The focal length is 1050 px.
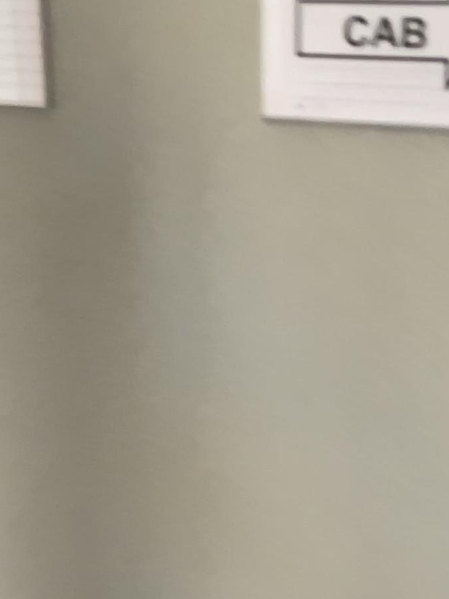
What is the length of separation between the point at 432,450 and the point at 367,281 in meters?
0.16

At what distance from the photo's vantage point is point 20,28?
38.7 inches

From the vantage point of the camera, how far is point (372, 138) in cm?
88

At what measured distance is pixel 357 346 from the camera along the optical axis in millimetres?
936

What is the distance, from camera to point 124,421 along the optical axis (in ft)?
3.50

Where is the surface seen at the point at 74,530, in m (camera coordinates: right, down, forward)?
(-0.16, 0.24, 1.14)

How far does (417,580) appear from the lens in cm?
98

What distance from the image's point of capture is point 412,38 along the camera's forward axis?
0.83 m

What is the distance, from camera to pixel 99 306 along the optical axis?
1039 mm

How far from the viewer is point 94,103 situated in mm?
979

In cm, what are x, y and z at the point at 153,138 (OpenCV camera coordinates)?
(-6, -15, 96)

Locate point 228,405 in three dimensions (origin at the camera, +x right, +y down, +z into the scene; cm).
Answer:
(0, 10, 101)

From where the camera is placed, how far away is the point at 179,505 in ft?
3.51
